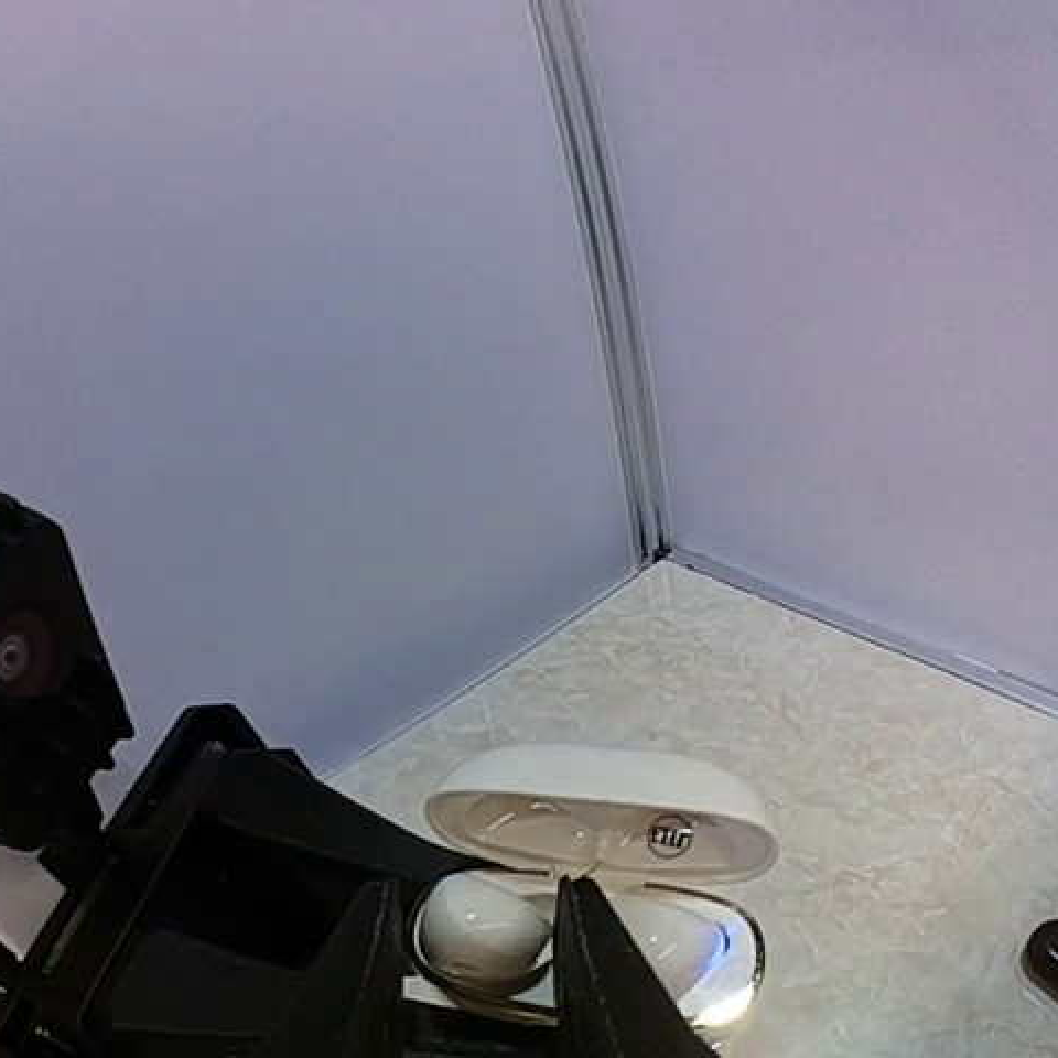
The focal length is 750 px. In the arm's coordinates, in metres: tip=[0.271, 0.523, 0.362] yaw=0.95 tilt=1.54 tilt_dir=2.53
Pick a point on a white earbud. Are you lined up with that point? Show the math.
White earbud: at (481, 935)
Spot straight below the gripper: (491, 943)
Gap right in the image ≈ -0.001 m
Gap up in the image ≈ 0.002 m
Image right, in the arm's axes = (cos(yaw), sin(yaw)) = (cos(0.95), sin(0.95)) = (0.582, 0.813)
Image up, in the arm's axes = (-sin(yaw), cos(yaw)) = (-0.813, 0.582)
Move = gap right × image right + gap up × image up = -0.001 × (0.582, 0.813) + 0.002 × (-0.813, 0.582) = (-0.002, 0.000) m
New position = tip + move = (0.271, 0.523) + (-0.002, 0.000) = (0.269, 0.523) m
Distance to move = √((-0.002)² + 0.000²) = 0.002 m
Lined up (within 0.02 m)? 0.002 < 0.02, so yes
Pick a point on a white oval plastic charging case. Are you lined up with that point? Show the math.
White oval plastic charging case: at (653, 825)
Spot straight below the gripper: (491, 943)
Gap right in the image ≈ 0.027 m
Gap up in the image ≈ 0.009 m
Image right, in the arm's axes = (cos(yaw), sin(yaw)) = (cos(0.95), sin(0.95)) = (0.582, 0.813)
Image up, in the arm's axes = (-sin(yaw), cos(yaw)) = (-0.813, 0.582)
Move = gap right × image right + gap up × image up = 0.027 × (0.582, 0.813) + 0.009 × (-0.813, 0.582) = (0.008, 0.027) m
New position = tip + move = (0.271, 0.523) + (0.008, 0.027) = (0.279, 0.550) m
Distance to move = √(0.008² + 0.027²) = 0.028 m
Lined up (within 0.02 m)? 0.028 ≥ 0.02, so no
